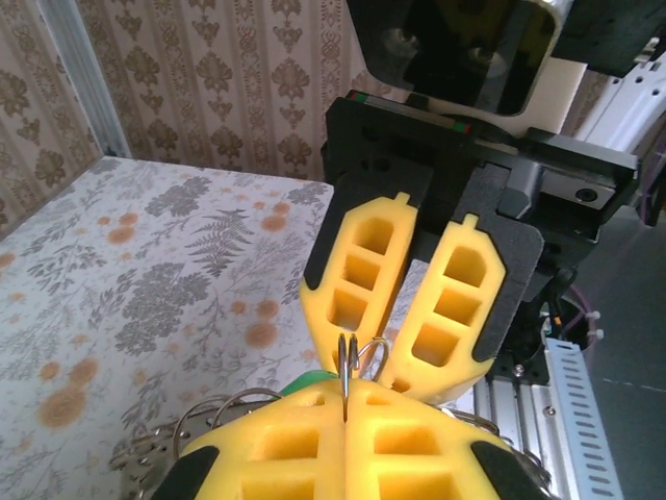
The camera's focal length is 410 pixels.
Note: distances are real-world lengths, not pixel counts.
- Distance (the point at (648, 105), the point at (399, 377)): 409 mm
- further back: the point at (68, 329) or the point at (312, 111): the point at (312, 111)
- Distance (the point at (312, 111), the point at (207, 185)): 233 mm
